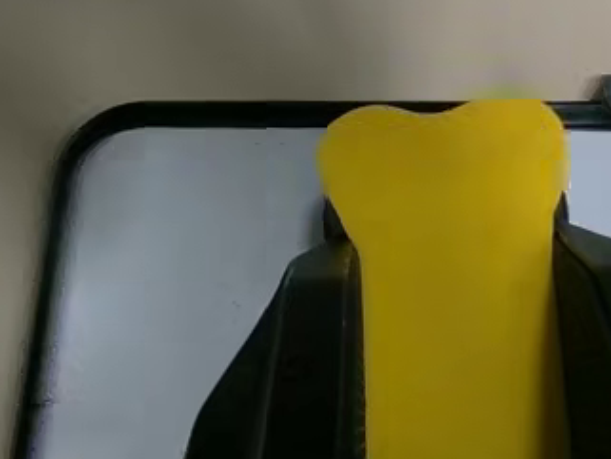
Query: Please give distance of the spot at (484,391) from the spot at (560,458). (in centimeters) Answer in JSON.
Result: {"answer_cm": 1.1}
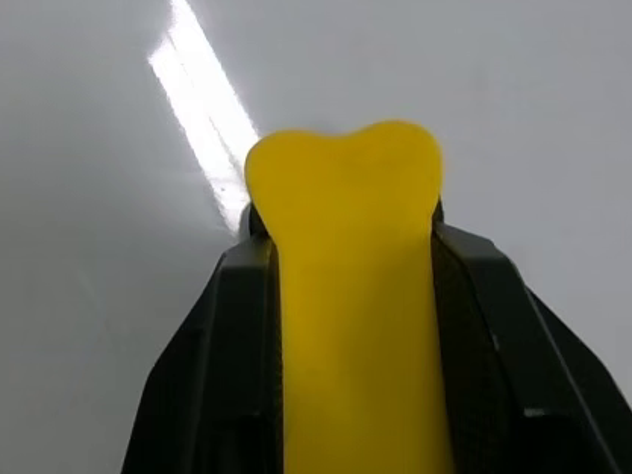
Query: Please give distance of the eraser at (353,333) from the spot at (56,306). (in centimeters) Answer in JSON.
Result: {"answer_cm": 5.2}
